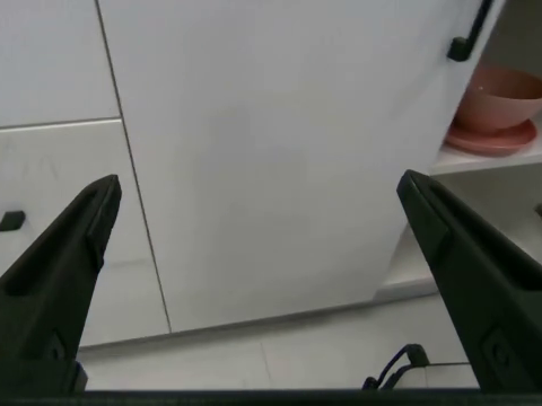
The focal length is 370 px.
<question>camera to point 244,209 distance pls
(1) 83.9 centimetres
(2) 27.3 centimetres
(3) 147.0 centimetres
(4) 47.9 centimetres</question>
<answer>4</answer>
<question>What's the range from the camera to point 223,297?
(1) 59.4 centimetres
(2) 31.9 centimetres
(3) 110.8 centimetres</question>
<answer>1</answer>
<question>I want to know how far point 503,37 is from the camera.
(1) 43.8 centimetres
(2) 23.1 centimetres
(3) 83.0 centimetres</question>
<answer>3</answer>
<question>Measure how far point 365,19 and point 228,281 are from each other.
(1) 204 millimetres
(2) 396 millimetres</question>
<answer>2</answer>
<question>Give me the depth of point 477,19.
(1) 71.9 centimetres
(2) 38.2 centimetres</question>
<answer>2</answer>
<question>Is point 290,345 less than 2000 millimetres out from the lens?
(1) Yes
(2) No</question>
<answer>1</answer>
